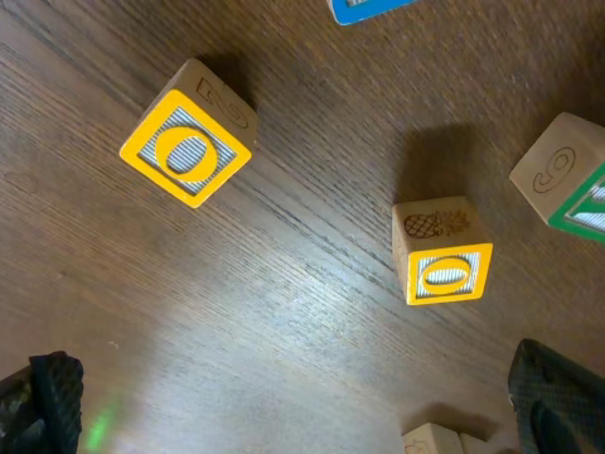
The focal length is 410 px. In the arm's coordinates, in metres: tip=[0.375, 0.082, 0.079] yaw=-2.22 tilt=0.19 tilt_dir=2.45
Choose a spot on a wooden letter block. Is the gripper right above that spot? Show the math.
Wooden letter block: pixel (440, 241)
Spot straight below the gripper: (282, 179)
Gap right in the image ~ 0.058 m
Gap up in the image ~ -0.009 m
Image right, in the arm's axes = (cos(yaw), sin(yaw)) = (cos(-2.22), sin(-2.22)) = (-0.605, -0.797)
Image up, in the arm's axes = (-sin(yaw), cos(yaw)) = (0.797, -0.605)
Move = gap right * image right + gap up * image up = 0.058 * (-0.605, -0.797) + (-0.009) * (0.797, -0.605) = (-0.042, -0.041) m
New position = tip + move = (0.375, 0.082) + (-0.042, -0.041) = (0.333, 0.041) m
Length of the move = sqrt((-0.042)**2 + (-0.041)**2) = 0.059 m
Lined up (within 0.02 m)? 0.059 >= 0.02, so no
